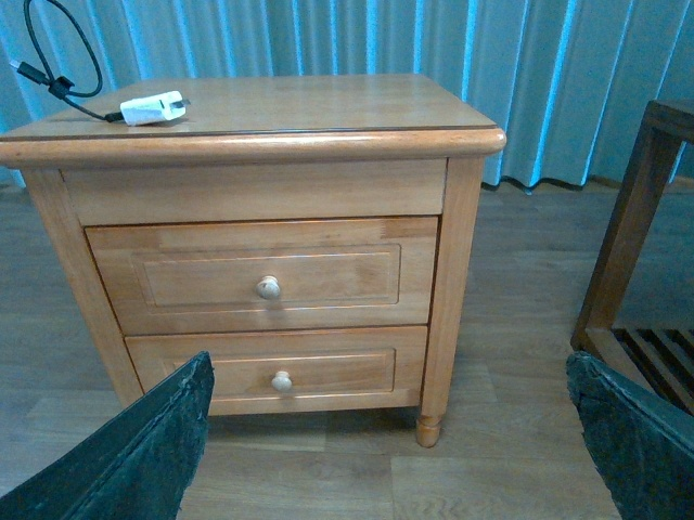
At full length, the honey-brown wooden drawer located at 358,189 measures close to 367mm.
